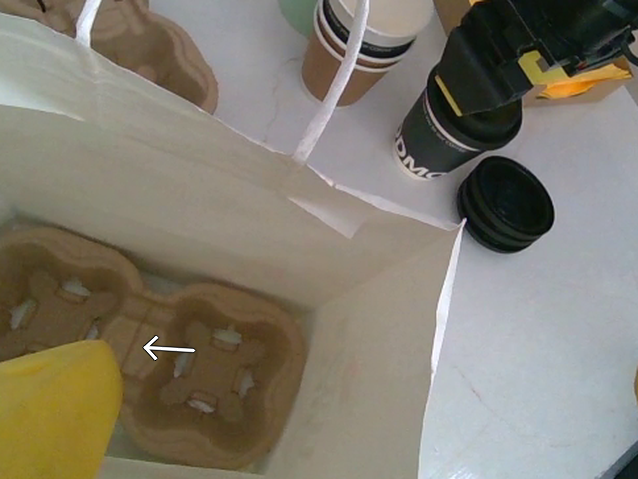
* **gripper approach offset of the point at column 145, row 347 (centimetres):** 17
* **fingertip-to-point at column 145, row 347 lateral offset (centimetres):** left 14
